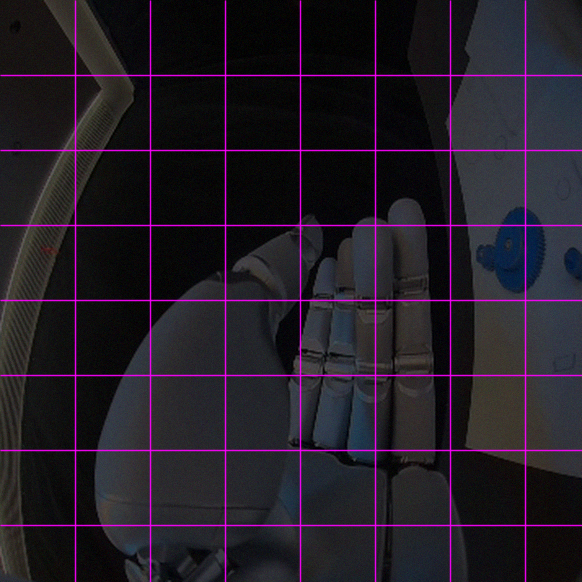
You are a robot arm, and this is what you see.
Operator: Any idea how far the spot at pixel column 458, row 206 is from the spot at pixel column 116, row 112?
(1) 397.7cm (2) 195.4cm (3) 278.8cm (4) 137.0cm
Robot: 2
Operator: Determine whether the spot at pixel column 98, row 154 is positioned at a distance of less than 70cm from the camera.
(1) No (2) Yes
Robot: 1
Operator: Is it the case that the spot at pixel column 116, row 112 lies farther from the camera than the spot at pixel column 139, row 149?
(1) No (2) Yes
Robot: 2
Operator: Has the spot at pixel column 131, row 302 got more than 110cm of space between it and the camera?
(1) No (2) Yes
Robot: 1
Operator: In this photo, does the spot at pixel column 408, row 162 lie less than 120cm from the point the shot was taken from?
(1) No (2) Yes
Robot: 2
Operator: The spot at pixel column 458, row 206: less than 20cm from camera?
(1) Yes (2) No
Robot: 2
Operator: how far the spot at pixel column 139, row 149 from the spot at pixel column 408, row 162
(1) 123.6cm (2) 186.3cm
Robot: 1
